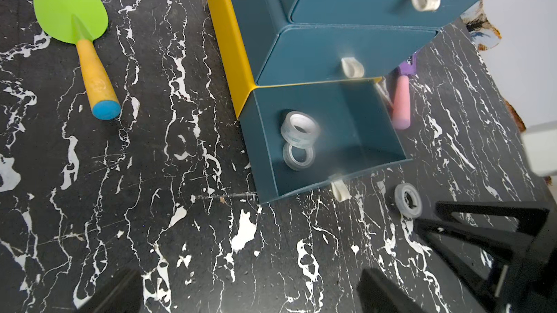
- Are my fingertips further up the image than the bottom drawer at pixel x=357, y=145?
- No.
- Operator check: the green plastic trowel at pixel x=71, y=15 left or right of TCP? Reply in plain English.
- The green plastic trowel at pixel x=71, y=15 is positioned to the gripper's left.
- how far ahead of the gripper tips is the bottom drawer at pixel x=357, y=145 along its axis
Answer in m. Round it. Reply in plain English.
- The axial distance from the jaws to the bottom drawer at pixel x=357, y=145 is 0.25 m.
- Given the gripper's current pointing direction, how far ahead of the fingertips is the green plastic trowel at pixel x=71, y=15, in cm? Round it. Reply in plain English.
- The approach depth from the fingertips to the green plastic trowel at pixel x=71, y=15 is about 25 cm.
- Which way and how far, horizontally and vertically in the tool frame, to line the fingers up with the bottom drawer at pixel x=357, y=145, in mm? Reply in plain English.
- Aligning the claw with the bottom drawer at pixel x=357, y=145 in the gripper frame takes 157 mm right and 62 mm down.
